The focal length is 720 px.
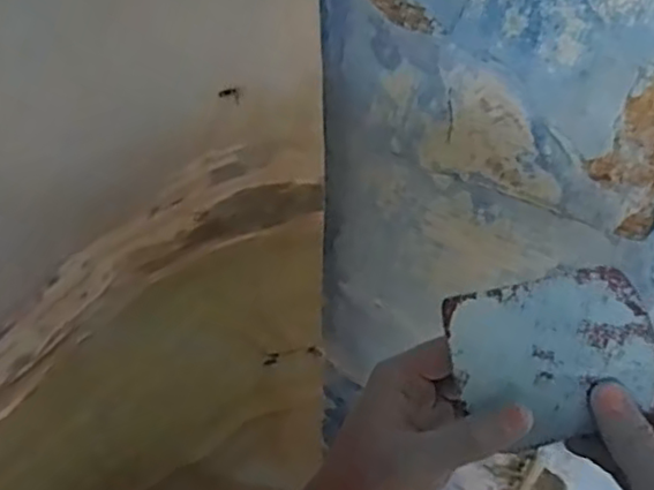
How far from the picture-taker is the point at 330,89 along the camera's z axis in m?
0.603

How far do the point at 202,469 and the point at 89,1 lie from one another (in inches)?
25.99

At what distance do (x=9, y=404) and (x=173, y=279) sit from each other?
167mm

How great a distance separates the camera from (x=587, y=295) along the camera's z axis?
0.354 meters

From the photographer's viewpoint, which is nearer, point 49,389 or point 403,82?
point 403,82

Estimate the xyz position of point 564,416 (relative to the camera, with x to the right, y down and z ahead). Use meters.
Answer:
(0.118, 0.086, 0.358)

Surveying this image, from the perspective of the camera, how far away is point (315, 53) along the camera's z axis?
536 mm

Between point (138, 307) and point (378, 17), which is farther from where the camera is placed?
point (138, 307)

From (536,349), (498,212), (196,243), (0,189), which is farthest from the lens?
(196,243)

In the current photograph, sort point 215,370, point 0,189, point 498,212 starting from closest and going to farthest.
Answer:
point 0,189, point 498,212, point 215,370

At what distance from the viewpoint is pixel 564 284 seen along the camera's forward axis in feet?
1.170

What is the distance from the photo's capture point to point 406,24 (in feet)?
1.665

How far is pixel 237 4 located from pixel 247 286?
317 millimetres

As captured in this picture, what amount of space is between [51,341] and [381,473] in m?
0.325

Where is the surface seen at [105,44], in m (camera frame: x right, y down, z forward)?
(-0.134, -0.122, 0.439)

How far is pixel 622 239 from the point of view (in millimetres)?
512

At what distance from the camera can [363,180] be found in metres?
0.650

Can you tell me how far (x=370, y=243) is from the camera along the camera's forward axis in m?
0.707

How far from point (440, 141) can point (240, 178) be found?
17.0 centimetres

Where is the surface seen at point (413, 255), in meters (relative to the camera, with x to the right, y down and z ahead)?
(0.081, 0.010, 0.676)

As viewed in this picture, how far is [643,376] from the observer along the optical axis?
0.350m

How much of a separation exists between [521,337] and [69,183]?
0.311 meters

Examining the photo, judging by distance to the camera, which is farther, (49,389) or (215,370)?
(215,370)
